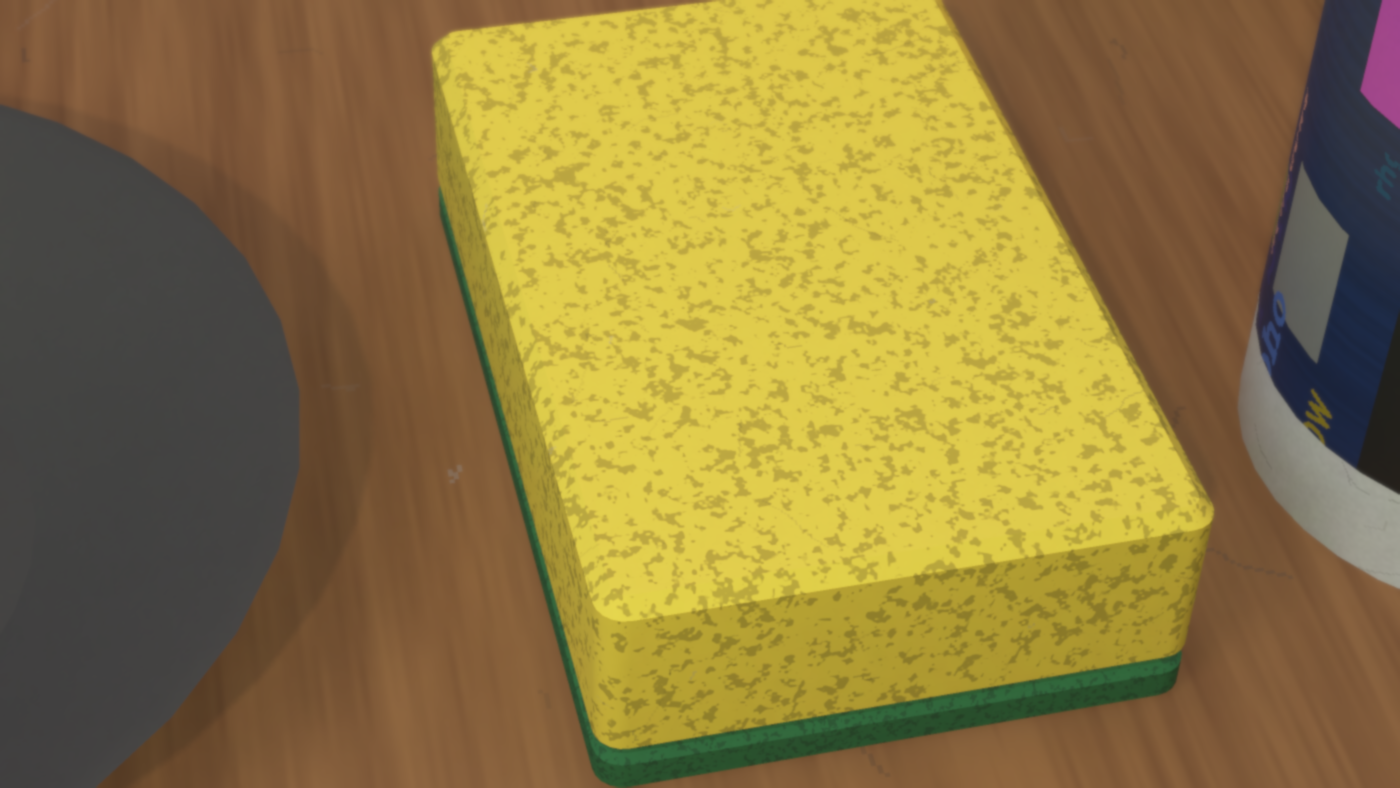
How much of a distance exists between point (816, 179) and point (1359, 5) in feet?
0.245

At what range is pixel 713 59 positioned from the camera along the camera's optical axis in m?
0.368

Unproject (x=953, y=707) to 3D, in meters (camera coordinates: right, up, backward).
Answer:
(0.030, -0.037, -0.318)

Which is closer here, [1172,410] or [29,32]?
[1172,410]

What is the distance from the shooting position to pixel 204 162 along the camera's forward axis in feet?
1.308

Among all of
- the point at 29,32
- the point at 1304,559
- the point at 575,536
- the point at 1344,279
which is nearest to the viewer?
the point at 575,536

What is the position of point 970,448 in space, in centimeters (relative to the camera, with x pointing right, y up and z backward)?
(3.1, -0.6, -31.3)

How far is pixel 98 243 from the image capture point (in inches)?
14.13

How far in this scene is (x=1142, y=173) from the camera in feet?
1.323

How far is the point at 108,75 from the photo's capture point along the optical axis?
0.414 meters

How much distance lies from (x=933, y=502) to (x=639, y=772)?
0.046 metres

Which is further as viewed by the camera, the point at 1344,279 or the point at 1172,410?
the point at 1172,410

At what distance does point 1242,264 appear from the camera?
38.8 cm

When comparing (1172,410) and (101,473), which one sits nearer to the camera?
(101,473)

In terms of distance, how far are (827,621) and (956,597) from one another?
15 mm

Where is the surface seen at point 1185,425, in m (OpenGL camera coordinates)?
(0.065, -0.004, -0.363)

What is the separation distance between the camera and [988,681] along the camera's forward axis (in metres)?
0.316

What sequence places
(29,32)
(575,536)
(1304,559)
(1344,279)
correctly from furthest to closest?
(29,32)
(1304,559)
(1344,279)
(575,536)

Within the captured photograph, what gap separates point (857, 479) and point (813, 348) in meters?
0.023

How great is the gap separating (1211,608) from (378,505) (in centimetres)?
10.7

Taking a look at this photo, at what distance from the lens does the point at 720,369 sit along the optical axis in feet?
1.055

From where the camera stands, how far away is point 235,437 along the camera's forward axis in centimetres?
33.0

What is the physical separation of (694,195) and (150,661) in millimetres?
93
